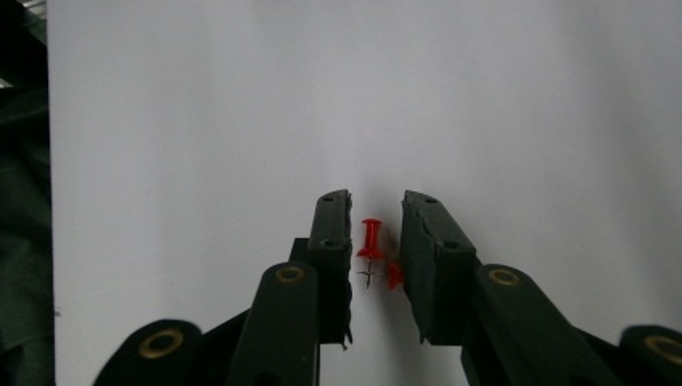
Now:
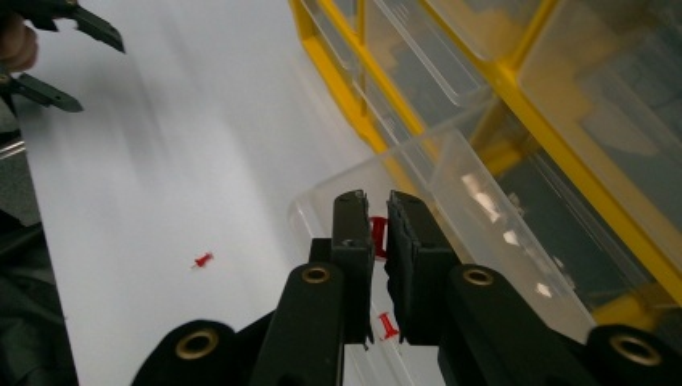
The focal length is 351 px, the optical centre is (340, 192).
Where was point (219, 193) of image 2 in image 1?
[476, 98]
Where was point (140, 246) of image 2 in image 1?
[245, 189]
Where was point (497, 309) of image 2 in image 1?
on the gripper
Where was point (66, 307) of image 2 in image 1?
[63, 289]
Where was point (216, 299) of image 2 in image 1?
out of view
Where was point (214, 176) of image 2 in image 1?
[467, 46]
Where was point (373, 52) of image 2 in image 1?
out of view
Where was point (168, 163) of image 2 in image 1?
out of view
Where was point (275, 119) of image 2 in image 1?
out of view
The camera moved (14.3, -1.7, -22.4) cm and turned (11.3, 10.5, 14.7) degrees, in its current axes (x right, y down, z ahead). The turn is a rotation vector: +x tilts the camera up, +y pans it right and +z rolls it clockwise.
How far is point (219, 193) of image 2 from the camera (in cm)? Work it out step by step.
In image 1: (476, 98)
Lens distortion: small
Corrected for the turn = (476, 98) rotated by (-11.3, -10.5, -14.7) degrees = (386, 151)
Parallax in x = 386 - 219 = 167 px
Pixels from centre = 386 - 340 = 46 px
Depth = (focal length · move right - pixels from centre · move ahead) / parallax = (351 · 14.3 - 46 · (-22.4)) / 167 = (5019.3 - (-1030.4)) / 167 = 6049.7 / 167 = 36.2 cm
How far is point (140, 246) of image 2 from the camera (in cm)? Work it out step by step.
In image 1: (245, 189)
Lens distortion: small
Corrected for the turn = (245, 189) rotated by (-11.3, -10.5, -14.7) degrees = (180, 296)
Parallax in y = 296 - 246 = 50 px
Pixels from centre = 296 - 192 = 104 px
Depth = (focal length · move down - pixels from centre · move ahead) / parallax = (351 · (-1.7) - 104 · (-22.4)) / 50 = (-596.7 - (-2329.6)) / 50 = 1732.9 / 50 = 34.7 cm
